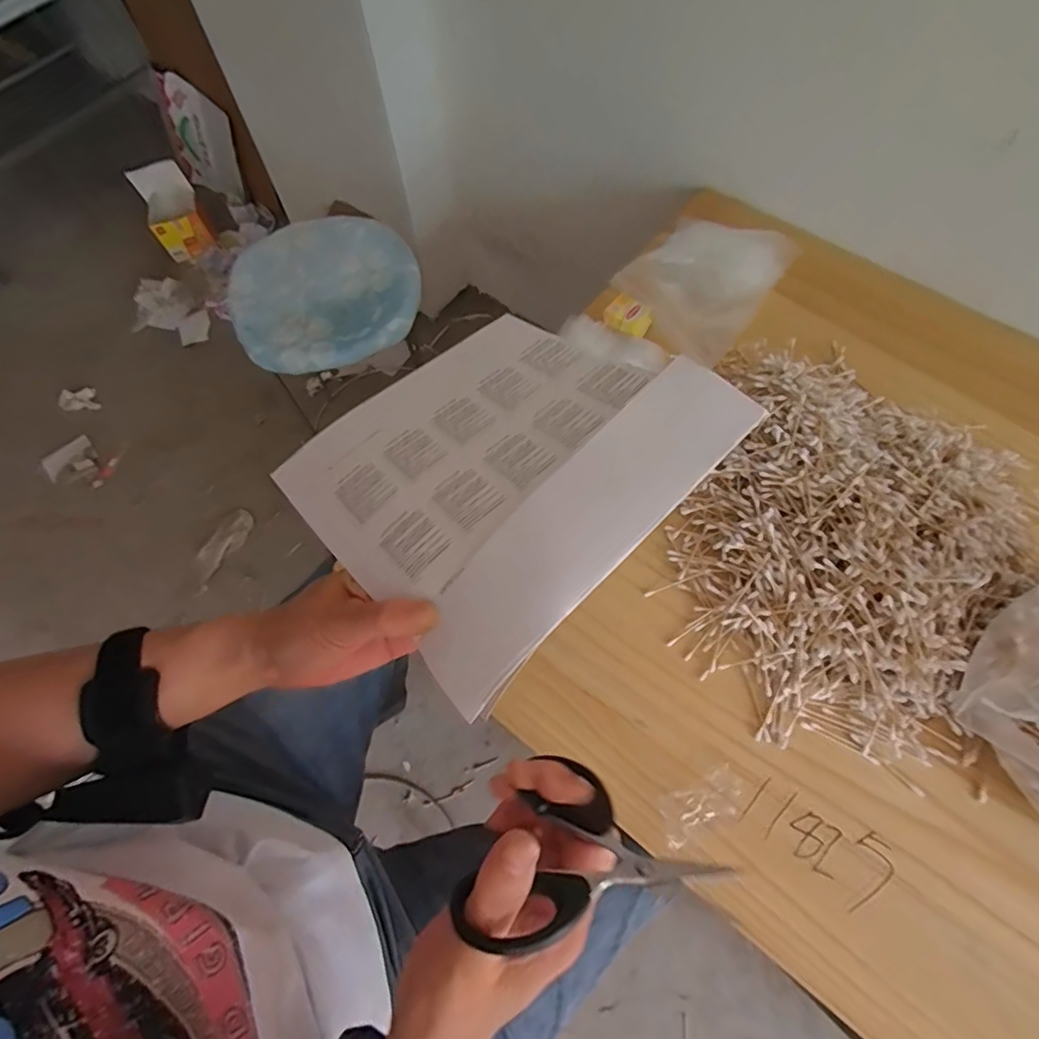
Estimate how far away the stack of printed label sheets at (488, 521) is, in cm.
33.3
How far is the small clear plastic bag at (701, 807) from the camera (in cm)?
48.8
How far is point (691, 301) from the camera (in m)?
0.660
